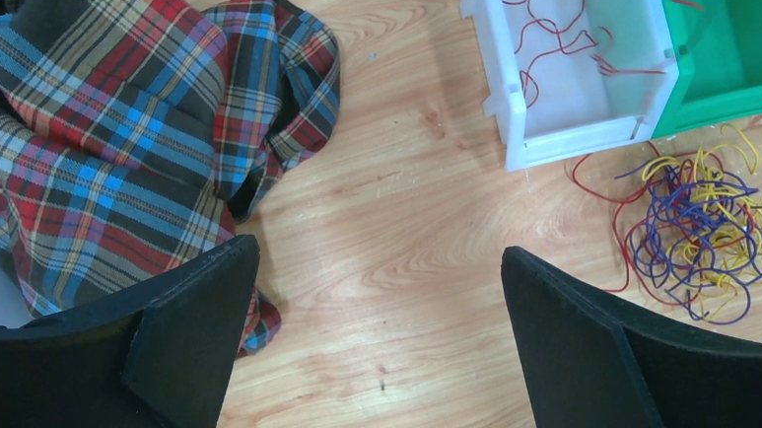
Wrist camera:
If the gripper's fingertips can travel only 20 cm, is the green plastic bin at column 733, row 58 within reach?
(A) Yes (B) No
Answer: (B)
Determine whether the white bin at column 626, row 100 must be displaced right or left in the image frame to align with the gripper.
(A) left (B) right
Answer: (A)
